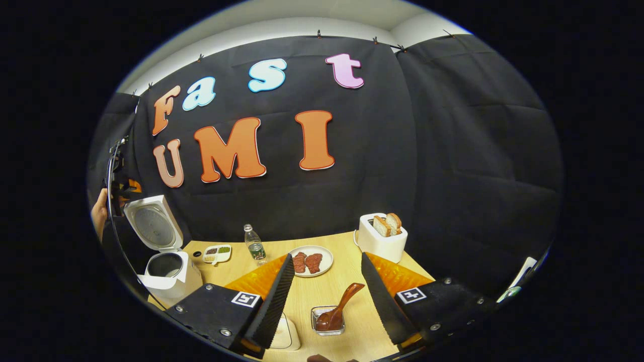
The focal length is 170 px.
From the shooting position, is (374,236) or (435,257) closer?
(374,236)

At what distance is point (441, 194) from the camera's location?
0.668 meters

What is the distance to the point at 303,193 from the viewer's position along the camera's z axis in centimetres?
77.6

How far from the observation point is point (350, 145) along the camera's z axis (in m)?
0.732

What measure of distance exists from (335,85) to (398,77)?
40.6cm

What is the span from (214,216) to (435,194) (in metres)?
1.215

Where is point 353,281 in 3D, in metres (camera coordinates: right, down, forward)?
(0.104, 0.375, 0.457)

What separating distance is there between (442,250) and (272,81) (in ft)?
4.308

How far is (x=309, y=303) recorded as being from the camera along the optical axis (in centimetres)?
37.3

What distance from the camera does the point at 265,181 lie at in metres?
0.733

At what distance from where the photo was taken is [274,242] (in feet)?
2.513

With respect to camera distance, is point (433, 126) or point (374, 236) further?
point (433, 126)

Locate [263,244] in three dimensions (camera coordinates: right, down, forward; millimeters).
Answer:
(-309, 347, 752)

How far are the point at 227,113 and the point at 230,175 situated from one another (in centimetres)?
34.8

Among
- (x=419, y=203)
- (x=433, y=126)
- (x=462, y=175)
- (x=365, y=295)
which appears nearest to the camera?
(x=365, y=295)

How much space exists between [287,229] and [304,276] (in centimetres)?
36.6

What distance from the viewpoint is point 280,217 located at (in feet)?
2.623

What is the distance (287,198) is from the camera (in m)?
0.772

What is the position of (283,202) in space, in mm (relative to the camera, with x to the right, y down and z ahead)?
(-196, 99, 776)

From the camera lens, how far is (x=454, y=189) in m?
0.595

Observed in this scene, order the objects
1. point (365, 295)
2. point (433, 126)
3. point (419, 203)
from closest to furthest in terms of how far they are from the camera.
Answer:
point (365, 295) < point (433, 126) < point (419, 203)

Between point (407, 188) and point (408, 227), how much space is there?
12.20 inches

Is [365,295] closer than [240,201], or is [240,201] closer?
[365,295]
